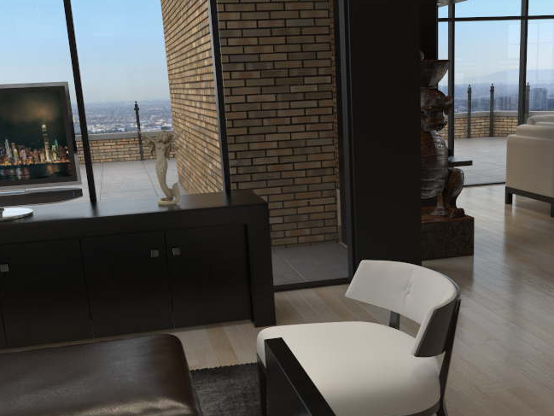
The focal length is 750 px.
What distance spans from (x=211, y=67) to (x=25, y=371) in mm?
2816

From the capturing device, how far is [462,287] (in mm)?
5055

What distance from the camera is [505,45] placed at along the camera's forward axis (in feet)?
31.5

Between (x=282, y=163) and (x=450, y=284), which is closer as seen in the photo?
(x=450, y=284)

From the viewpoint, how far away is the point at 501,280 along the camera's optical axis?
16.9ft

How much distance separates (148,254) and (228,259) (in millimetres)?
456

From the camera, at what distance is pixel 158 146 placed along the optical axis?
4.46 meters

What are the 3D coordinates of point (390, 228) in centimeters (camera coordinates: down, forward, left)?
(14, 528, -80)

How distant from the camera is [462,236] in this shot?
591 cm

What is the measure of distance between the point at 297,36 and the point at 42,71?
1595 mm

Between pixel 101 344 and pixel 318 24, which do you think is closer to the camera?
pixel 101 344

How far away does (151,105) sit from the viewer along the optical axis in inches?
194

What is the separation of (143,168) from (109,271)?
2.95 feet

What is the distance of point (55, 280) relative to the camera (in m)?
4.27

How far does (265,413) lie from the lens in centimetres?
316

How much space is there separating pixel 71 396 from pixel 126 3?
10.1 ft

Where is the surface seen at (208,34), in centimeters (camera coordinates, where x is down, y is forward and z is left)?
(-107, 495, 42)

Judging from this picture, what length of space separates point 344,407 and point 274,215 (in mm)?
2885

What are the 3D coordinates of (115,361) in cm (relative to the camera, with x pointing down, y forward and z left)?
(54, 264, 57)

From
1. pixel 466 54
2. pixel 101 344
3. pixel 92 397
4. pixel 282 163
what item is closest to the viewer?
pixel 92 397

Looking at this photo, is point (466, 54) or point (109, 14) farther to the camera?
point (466, 54)

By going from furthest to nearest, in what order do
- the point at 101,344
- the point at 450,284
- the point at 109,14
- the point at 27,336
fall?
the point at 109,14, the point at 27,336, the point at 101,344, the point at 450,284

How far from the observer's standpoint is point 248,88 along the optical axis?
5.04 metres
